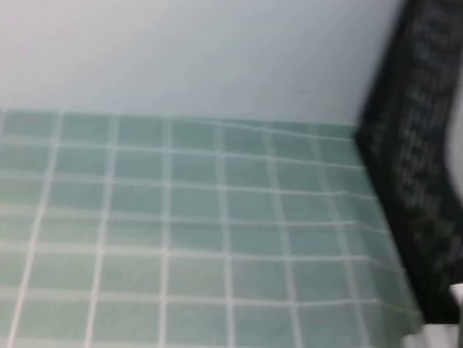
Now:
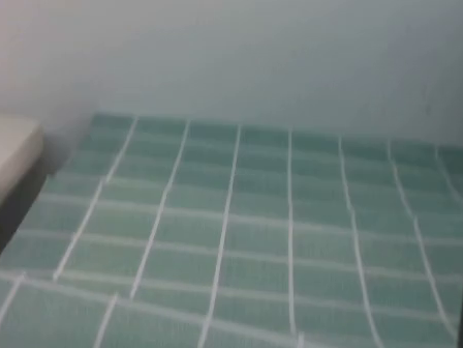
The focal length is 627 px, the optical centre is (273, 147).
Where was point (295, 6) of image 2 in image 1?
[166, 7]
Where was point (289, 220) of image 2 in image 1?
[163, 245]
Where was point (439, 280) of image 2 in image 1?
[302, 306]
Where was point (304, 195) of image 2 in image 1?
[180, 207]
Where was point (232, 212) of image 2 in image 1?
[106, 242]
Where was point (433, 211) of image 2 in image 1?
[303, 217]
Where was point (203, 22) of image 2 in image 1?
[66, 21]
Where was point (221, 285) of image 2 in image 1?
[94, 339]
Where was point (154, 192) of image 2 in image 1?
[25, 221]
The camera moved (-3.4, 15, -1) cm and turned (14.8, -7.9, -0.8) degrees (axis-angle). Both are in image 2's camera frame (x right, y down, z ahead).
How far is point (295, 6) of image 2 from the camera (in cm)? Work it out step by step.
In image 1: (166, 7)
Lens distortion: small
Corrected for the turn = (166, 7) rotated by (-14.8, 7.9, 0.8) degrees = (256, 171)
Shift in y = 171 − 6 = 165 px
Pixels from centre = 171 − 147 = 24 px
Depth = (focal length × move down − pixels from centre × move ahead) ÷ shift = (627 × 15 − 24 × (-1)) ÷ 165 = (9405 − (-24)) ÷ 165 = 9429 ÷ 165 = 57.1 cm
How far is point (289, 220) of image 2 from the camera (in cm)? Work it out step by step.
In image 1: (163, 245)
Lens distortion: small
Corrected for the turn = (163, 245) rotated by (-14.8, 7.9, 0.8) degrees = (243, 418)
Shift in y = 418 − 220 = 198 px
Pixels from centre = 418 − 147 = 271 px
Depth = (focal length × move down − pixels from centre × move ahead) ÷ shift = (627 × 15 − 271 × (-1)) ÷ 198 = (9405 − (-271)) ÷ 198 = 9676 ÷ 198 = 48.9 cm
